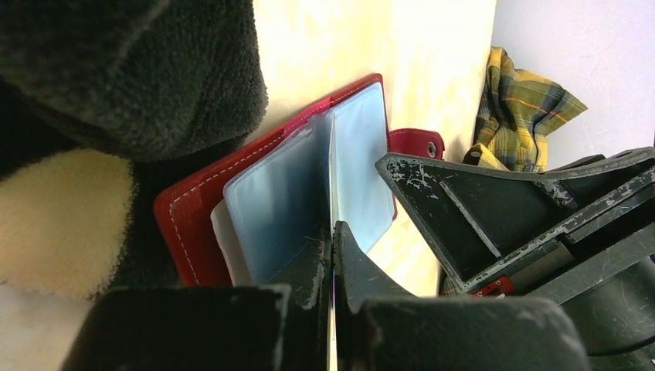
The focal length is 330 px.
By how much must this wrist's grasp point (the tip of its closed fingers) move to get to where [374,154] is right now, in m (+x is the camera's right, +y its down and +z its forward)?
(0.024, -0.037, 0.043)

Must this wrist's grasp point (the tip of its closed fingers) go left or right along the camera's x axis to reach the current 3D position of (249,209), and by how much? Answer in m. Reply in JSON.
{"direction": "left", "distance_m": 0.026}

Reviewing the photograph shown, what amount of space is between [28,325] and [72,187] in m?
0.035

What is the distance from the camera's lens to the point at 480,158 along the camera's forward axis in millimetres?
361

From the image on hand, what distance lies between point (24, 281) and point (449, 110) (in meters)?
0.362

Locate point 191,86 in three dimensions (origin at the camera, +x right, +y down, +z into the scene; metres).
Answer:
(-0.028, -0.019, 0.065)

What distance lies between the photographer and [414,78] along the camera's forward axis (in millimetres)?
260

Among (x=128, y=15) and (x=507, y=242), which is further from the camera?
(x=507, y=242)

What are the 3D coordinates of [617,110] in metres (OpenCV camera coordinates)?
(0.426, -0.112, 0.494)

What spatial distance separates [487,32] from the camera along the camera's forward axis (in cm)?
47.9

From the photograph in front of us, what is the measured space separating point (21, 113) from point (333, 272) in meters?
0.078

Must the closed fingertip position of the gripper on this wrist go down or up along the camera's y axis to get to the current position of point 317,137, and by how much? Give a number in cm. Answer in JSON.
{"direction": "up", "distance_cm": 3.9}

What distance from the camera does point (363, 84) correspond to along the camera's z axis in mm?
188

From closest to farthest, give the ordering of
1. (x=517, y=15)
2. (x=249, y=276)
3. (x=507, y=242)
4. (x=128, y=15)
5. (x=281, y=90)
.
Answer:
(x=128, y=15), (x=249, y=276), (x=281, y=90), (x=507, y=242), (x=517, y=15)

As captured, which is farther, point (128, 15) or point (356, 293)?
point (356, 293)

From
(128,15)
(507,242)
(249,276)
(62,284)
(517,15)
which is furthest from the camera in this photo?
(517,15)

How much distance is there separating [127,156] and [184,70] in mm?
25

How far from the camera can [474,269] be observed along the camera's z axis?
16.4 centimetres

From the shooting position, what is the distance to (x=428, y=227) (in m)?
0.174

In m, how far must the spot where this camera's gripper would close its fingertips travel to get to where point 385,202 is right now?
0.068

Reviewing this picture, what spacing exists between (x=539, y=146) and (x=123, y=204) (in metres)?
0.550

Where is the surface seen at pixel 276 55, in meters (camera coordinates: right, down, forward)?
(-0.023, -0.052, 0.133)

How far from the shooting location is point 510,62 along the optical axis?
0.517 m

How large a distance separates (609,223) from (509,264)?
1.76 inches

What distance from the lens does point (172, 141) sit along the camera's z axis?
0.227 feet

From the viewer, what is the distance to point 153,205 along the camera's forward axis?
8.8 centimetres

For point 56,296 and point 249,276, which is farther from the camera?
point 249,276
